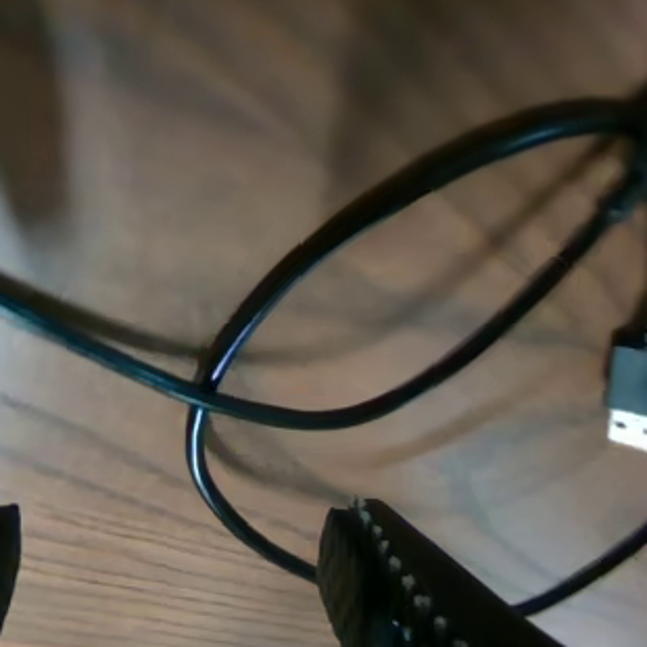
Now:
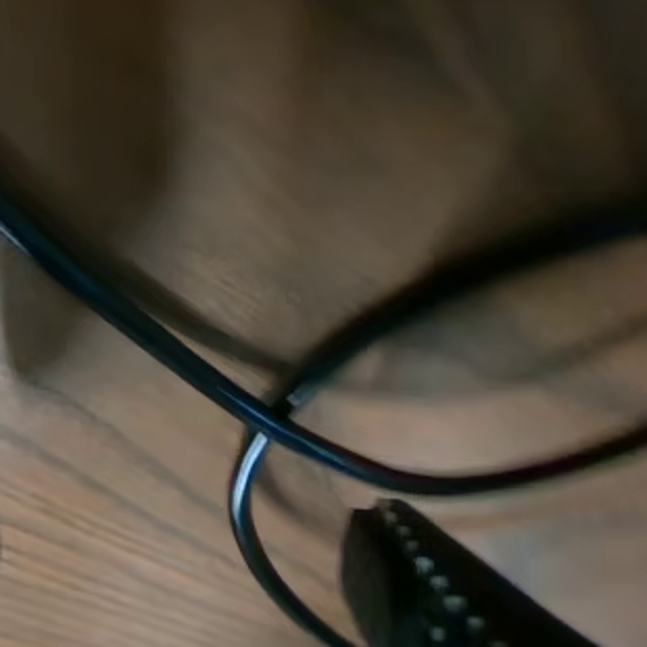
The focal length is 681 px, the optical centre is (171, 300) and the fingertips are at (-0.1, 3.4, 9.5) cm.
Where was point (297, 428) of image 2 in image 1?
[227, 399]
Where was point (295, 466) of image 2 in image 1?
[238, 431]
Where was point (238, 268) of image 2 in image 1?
[143, 286]
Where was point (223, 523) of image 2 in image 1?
[197, 496]
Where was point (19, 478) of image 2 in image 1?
[24, 491]
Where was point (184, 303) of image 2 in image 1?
[113, 320]
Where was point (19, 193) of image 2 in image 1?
out of view
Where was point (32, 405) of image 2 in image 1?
[18, 425]
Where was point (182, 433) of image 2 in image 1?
[141, 423]
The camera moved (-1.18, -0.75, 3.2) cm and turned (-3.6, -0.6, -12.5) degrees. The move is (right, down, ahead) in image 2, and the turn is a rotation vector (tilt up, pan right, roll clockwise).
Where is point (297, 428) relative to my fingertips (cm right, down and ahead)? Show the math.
Same point in image 1: (227, 399)
Lens distortion: small
Corrected for the turn = (227, 399) rotated by (3.6, 0.6, 12.5) degrees = (216, 366)
Shift in x = 216 − 297 = -81 px
Pixels from centre = 216 − 171 = 45 px
Depth = (focal length × move right − pixels from centre × move ahead) ÷ shift = (681 × (-1.18) − 45 × 3.2) ÷ (-81) = (-803.58 − 144) ÷ (-81) = -947.58 ÷ (-81) = 11.7 cm
Right of the camera = (x − centre x) × depth ÷ focal length = (297 − 171) × 11.7 ÷ 681 = 2.2 cm
Down from the camera = (y − centre y) × depth ÷ focal length = (428 − 300) × 11.7 ÷ 681 = 2.2 cm
Offset = (right, down, depth) − fingertips = (2.2, 2.2, 11.7) − (-0.1, 3.4, 9.5) = (2.3, -1.2, 2.2) cm
Is that point where the fingertips would close? no
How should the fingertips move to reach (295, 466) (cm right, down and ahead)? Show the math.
Same point in image 1: (238, 431)
Lens distortion: small
Corrected for the turn = (238, 431) rotated by (3.6, 0.6, 12.5) degrees = (219, 400)
Shift in x = 219 − 295 = -76 px
Pixels from centre = 219 − 171 = 48 px
Depth = (focal length × move right − pixels from centre × move ahead) ÷ shift = (681 × (-1.18) − 48 × 3.2) ÷ (-76) = (-803.58 − 153.6) ÷ (-76) = -957.18 ÷ (-76) = 12.6 cm
Right of the camera = (x − centre x) × depth ÷ focal length = (295 − 171) × 12.6 ÷ 681 = 2.3 cm
Down from the camera = (y − centre y) × depth ÷ focal length = (466 − 300) × 12.6 ÷ 681 = 3.1 cm
Offset = (right, down, depth) − fingertips = (2.3, 3.1, 12.6) − (-0.1, 3.4, 9.5) = (2.4, -0.3, 3.1) cm
Is that point where the fingertips would close? no
